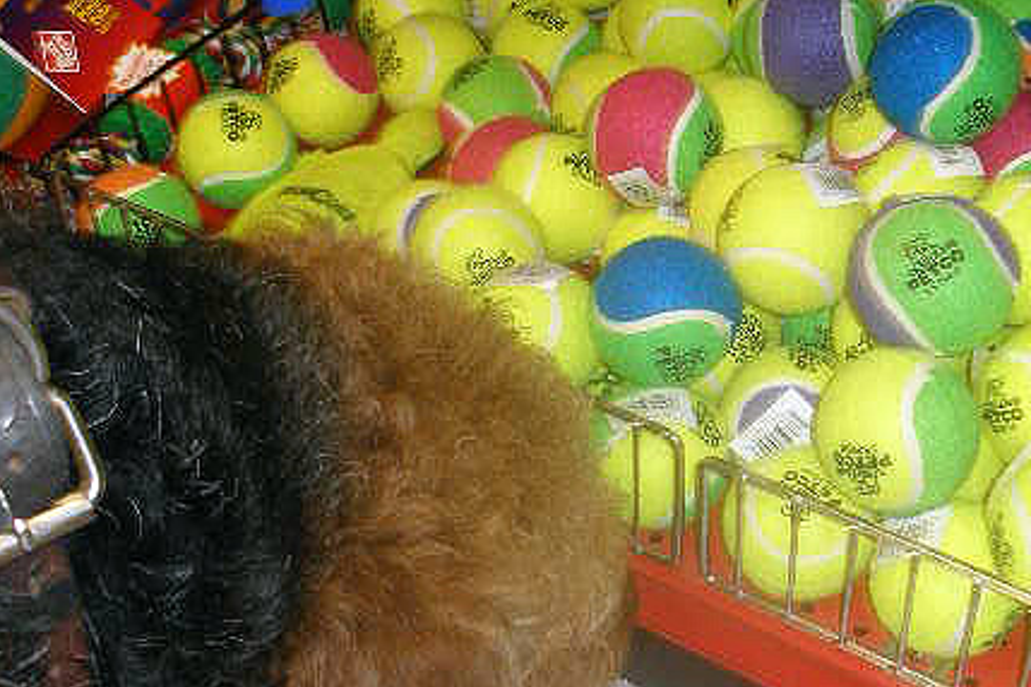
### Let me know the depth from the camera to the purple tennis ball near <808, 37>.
38.9 in.

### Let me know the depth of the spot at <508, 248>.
37.6 in.

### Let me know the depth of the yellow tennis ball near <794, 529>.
34.1 in.

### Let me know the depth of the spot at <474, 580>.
26.5 in.

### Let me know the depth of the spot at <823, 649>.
35.3 in.

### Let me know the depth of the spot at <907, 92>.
36.3 in.

